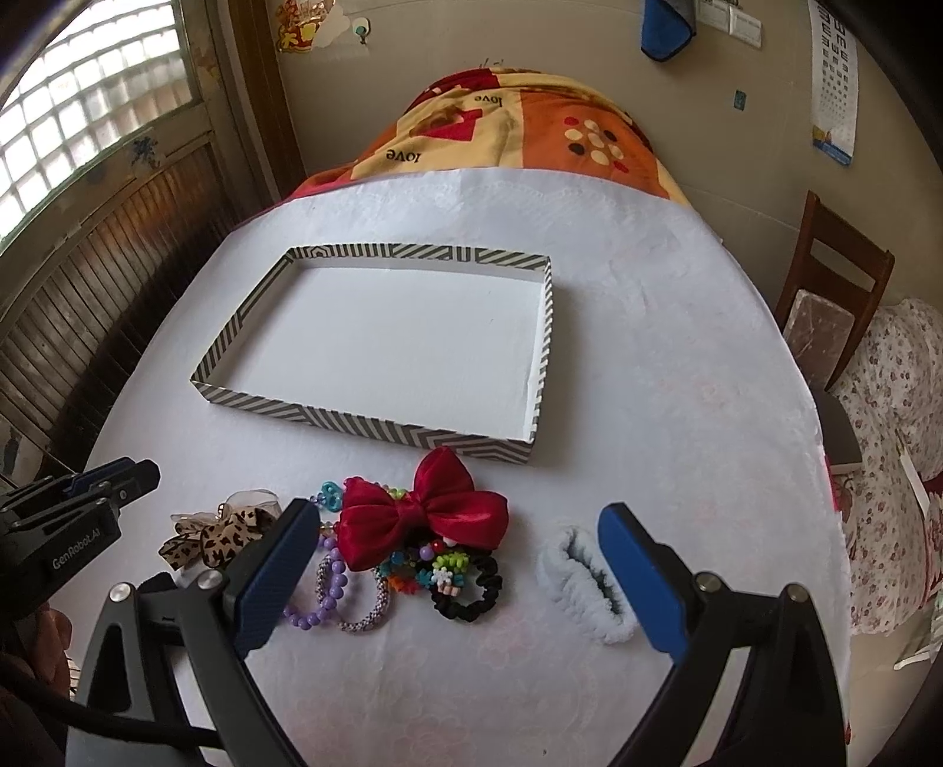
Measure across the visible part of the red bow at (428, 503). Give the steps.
Physical size: about 10.2 cm
Edge pixels: (340, 518), (495, 493)
Size in the image = sqrt((495 - 340)^2 + (518 - 493)^2) = 157 px
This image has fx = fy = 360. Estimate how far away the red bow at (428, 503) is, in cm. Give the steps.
Depth = focal length * physical size / size in the image = 360 * 10.2 / 157 = 23.4 cm
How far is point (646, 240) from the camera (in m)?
0.391
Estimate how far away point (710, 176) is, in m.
0.538
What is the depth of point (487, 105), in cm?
49.9
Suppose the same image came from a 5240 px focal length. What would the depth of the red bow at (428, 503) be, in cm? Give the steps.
Depth = focal length * physical size / size in the image = 5240 * 10.2 / 157 = 340.4 cm
